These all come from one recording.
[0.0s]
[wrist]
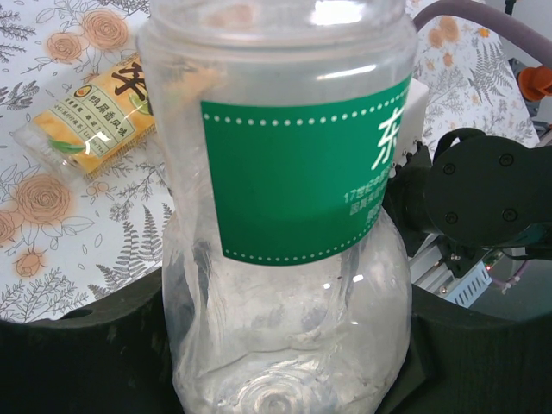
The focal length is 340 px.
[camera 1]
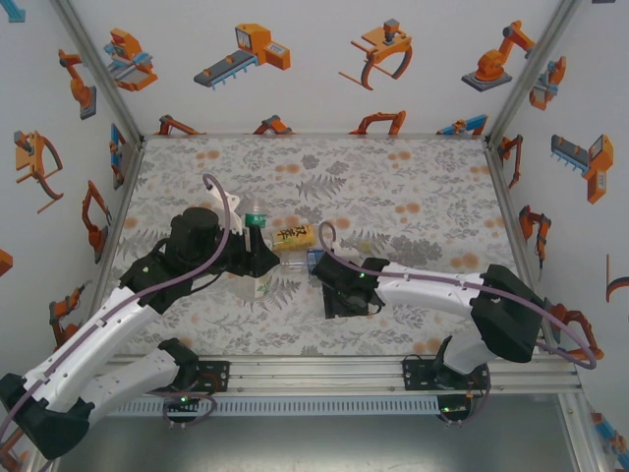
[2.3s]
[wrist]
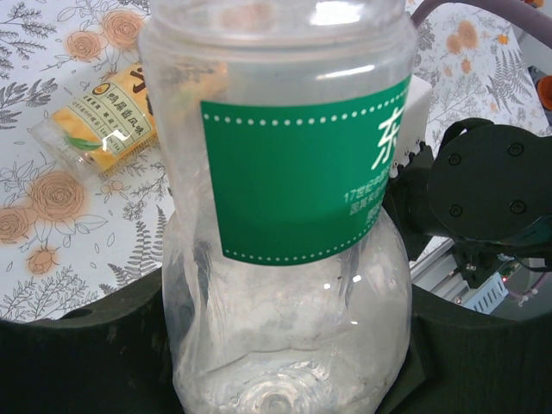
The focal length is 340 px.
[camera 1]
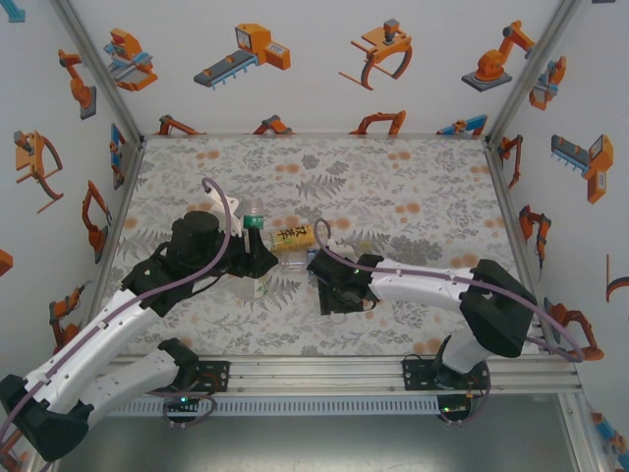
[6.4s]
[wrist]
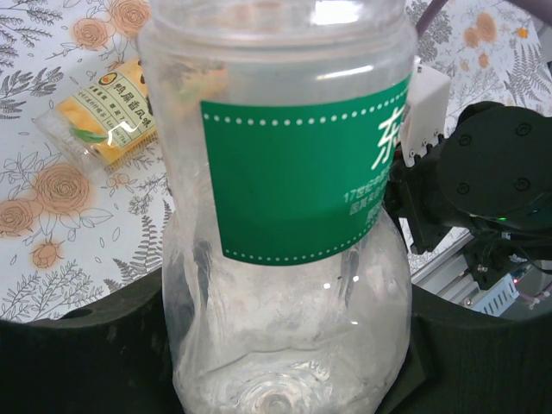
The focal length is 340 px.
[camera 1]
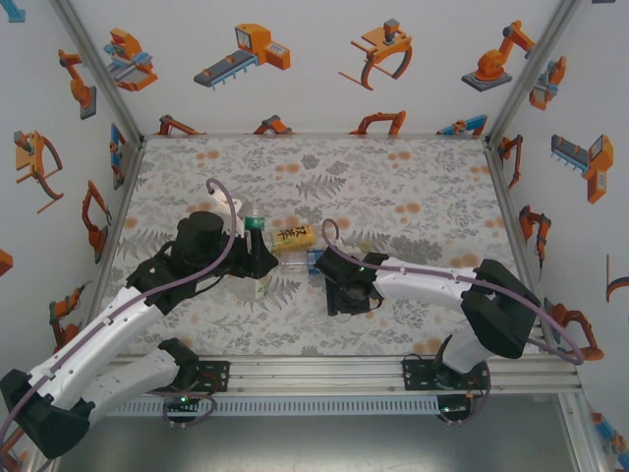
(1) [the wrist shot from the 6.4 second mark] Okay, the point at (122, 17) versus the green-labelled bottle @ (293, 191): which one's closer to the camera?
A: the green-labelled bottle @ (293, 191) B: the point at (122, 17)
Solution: A
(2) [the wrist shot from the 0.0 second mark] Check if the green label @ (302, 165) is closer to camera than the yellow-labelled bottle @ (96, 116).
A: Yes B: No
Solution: A
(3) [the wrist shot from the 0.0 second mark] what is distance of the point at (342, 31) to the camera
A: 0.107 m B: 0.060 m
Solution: B
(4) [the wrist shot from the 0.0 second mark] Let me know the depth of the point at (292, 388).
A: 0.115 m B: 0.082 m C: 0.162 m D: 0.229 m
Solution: B
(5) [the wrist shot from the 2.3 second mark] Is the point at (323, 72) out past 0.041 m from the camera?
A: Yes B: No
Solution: A
